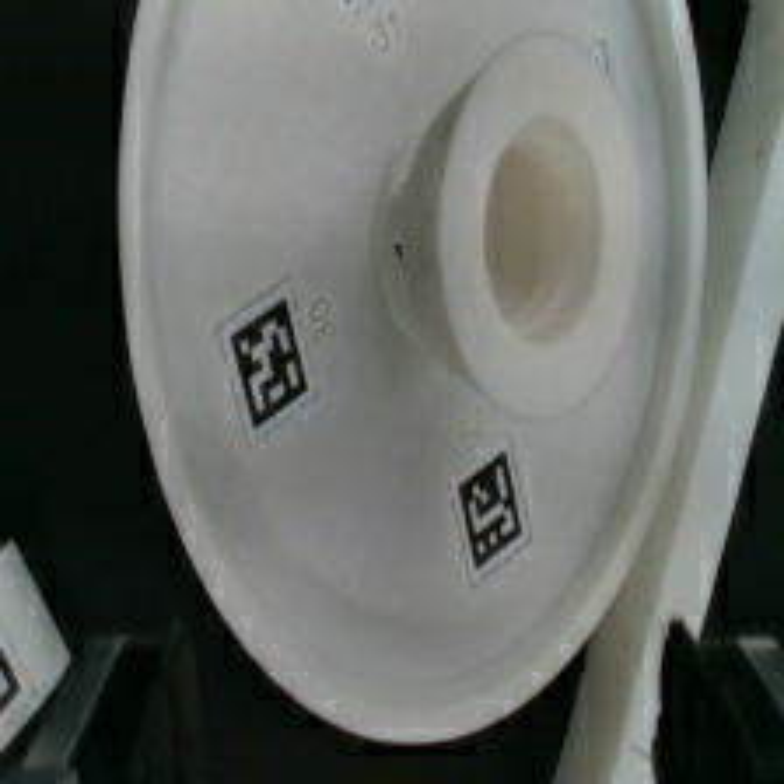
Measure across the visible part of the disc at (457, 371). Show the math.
Physical size ≈ 19.5 cm
Edge pixels: (138, 371), (687, 371)
Apparent size = 687 - 138 = 549 px
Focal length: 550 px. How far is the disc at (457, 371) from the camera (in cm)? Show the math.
Distance from the camera = focal length · physical size / apparent size = 550 · 19.5 / 549 = 19.5 cm
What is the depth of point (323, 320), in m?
0.197
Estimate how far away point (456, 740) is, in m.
0.223
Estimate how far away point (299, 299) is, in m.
0.195
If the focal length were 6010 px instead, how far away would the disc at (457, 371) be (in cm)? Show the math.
Distance from the camera = focal length · physical size / apparent size = 6010 · 19.5 / 549 = 213.5 cm
